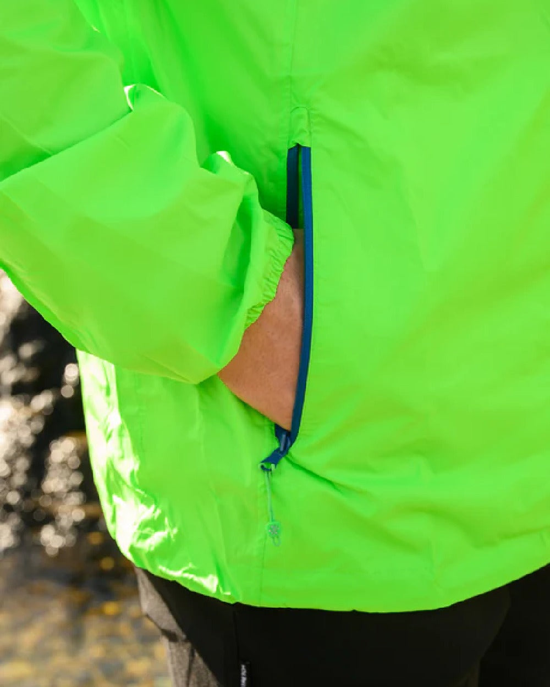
Q1. How long is the blue zipper tape at (x=309, y=288) in reality? I need it in m. No need to be exact. Number only.
A1. 0.17

Q2. Tell me how far it is between the blue zipper tape at (x=309, y=288) and the zipper pull cord at (x=272, y=522). I need it in m. No need to be exact. Number only.
A2. 0.13

Q3. How long is the zipper pull cord at (x=272, y=522), as best you can tell? I need it in m. No need to be exact. Number only.
A3. 0.04

